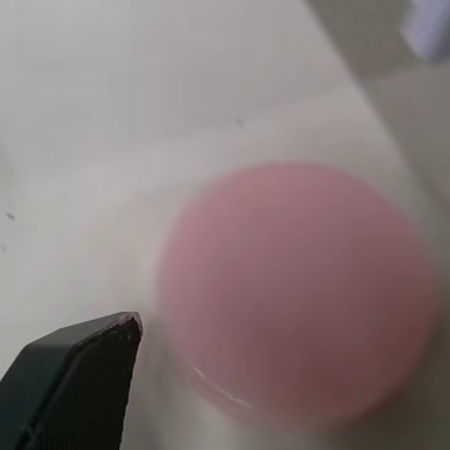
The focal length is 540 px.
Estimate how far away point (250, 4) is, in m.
0.14
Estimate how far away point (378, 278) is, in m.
0.10
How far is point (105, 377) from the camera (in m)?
0.08
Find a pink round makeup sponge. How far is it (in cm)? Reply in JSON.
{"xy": [297, 286], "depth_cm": 9.6}
